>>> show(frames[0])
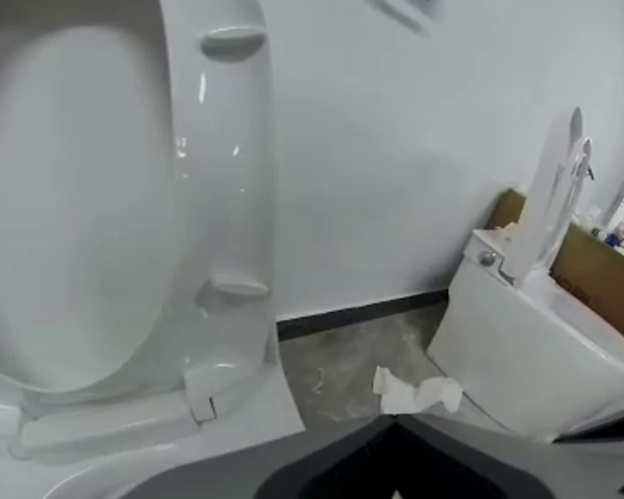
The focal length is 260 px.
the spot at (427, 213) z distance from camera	79.0 cm
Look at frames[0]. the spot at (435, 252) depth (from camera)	91.5 cm
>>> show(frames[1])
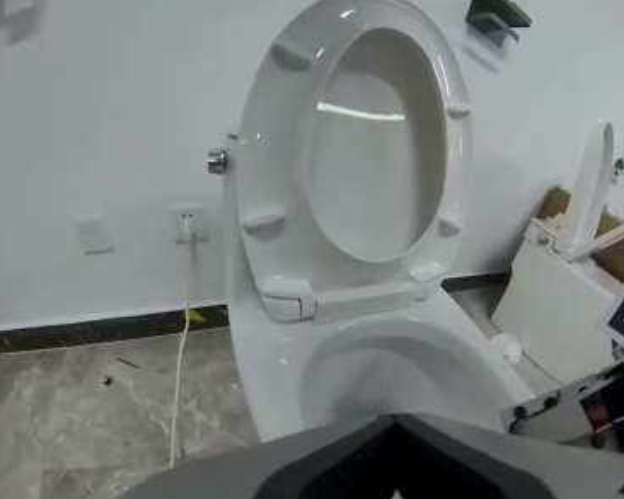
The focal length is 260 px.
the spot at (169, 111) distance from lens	52.2 cm
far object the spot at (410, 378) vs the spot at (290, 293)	the spot at (410, 378)
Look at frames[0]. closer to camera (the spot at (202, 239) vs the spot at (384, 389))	the spot at (202, 239)
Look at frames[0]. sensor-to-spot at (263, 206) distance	20.4 cm
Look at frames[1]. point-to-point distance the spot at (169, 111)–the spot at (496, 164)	101.1 cm
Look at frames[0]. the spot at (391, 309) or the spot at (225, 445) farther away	the spot at (391, 309)
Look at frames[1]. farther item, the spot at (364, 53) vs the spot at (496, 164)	the spot at (496, 164)
